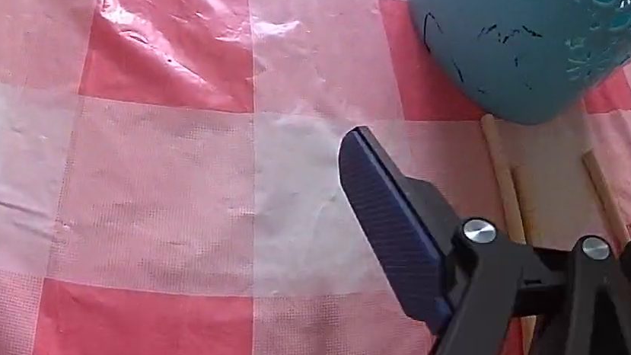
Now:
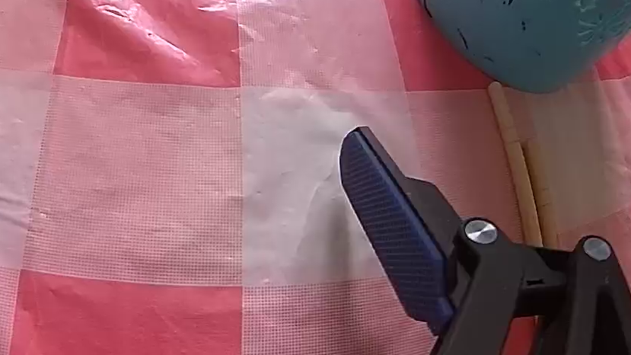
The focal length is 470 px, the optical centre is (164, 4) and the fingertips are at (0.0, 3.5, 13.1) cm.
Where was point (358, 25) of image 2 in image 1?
[363, 58]
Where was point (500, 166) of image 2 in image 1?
[490, 191]
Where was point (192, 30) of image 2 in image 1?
[209, 57]
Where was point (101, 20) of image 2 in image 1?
[123, 45]
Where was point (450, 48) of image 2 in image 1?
[447, 81]
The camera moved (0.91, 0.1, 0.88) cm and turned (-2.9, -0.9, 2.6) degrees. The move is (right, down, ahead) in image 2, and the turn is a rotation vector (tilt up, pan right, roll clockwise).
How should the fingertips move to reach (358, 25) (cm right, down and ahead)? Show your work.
Same point in image 1: (363, 58)
Lens distortion: too large to triangulate
Estimated depth ≈ 14.8 cm
Right of the camera ≈ 6.5 cm
Down from the camera ≈ 0.7 cm
Offset = (right, down, depth) - fingertips = (6.5, 0.7, 14.8) - (0.0, 3.5, 13.1) = (6.5, -2.8, 1.7) cm
Between the fingers? no
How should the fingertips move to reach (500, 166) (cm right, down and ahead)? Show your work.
Same point in image 1: (490, 191)
Lens distortion: too large to triangulate
Estimated depth ≈ 11.6 cm
Right of the camera ≈ 10.9 cm
Down from the camera ≈ 5.2 cm
Offset = (right, down, depth) - fingertips = (10.9, 5.2, 11.6) - (0.0, 3.5, 13.1) = (10.9, 1.7, -1.5) cm
Between the fingers? no
